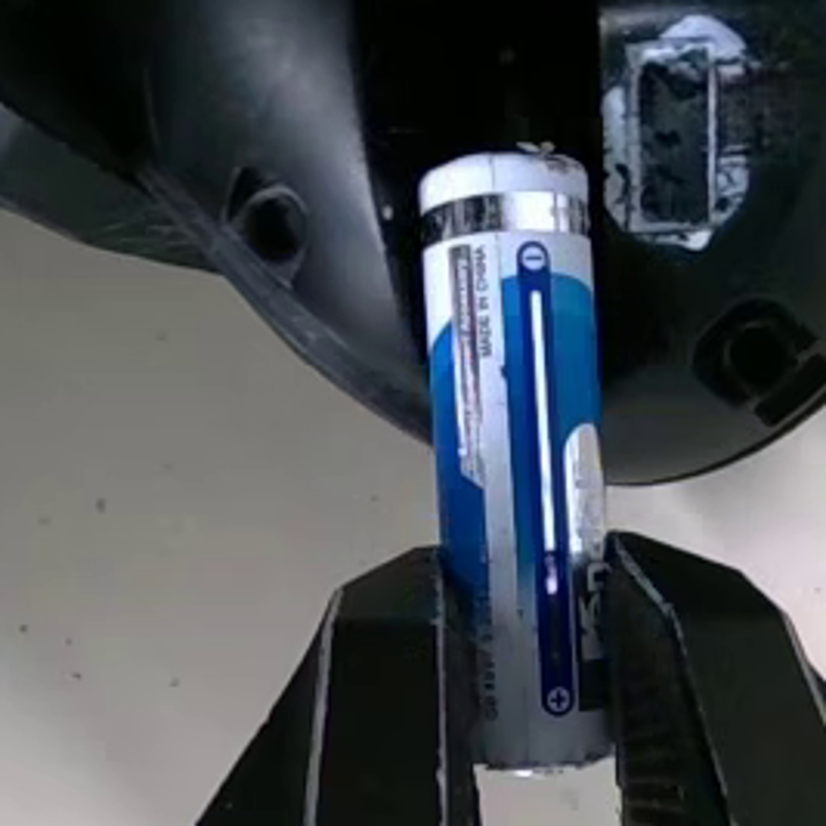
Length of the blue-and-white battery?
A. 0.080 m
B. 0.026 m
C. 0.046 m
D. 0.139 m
C.
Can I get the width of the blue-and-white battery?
0.012 m
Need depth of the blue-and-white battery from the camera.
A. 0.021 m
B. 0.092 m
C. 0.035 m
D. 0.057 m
B.
